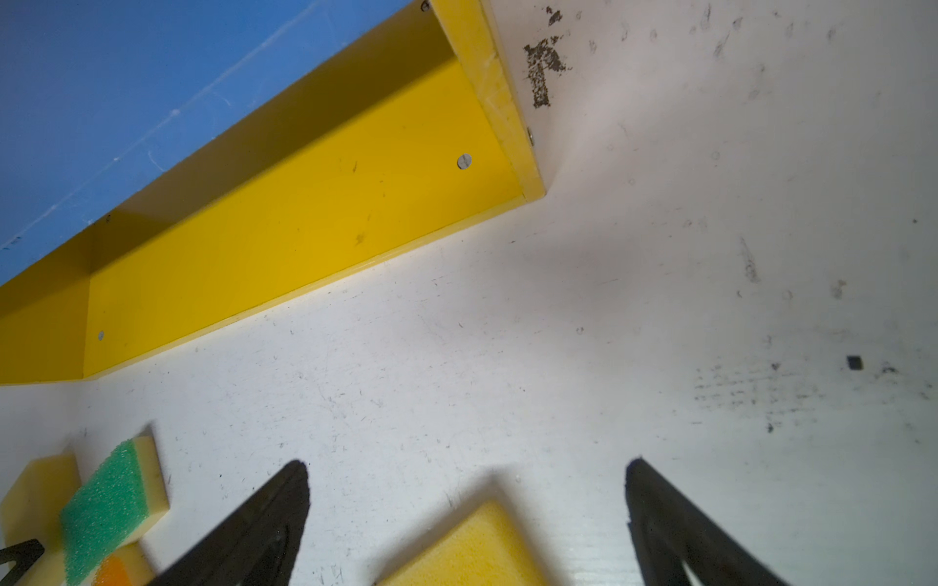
Starting at the green-topped sponge at (115, 507) and applying the offset to the yellow sponge at (480, 554) twice, on which side of the yellow sponge at (480, 554) do you land, left or right? Right.
If a point cloud filter discards everything nearer than a cutoff distance, which of the green-topped sponge at (115, 507) or the yellow sponge at (480, 554) could survive while the other is cut? The green-topped sponge.
If the yellow sponge at (480, 554) and the green-topped sponge at (115, 507) traded places in a tray, with the green-topped sponge at (115, 507) moving to where the yellow sponge at (480, 554) is, which way in the image would the green-topped sponge at (115, 507) move, left or right? Right.
Suppose the yellow sponge at (480, 554) and the green-topped sponge at (115, 507) were aligned directly in front of the lens, one behind the other. Which would be hidden, the yellow sponge at (480, 554) or the green-topped sponge at (115, 507)? The green-topped sponge.
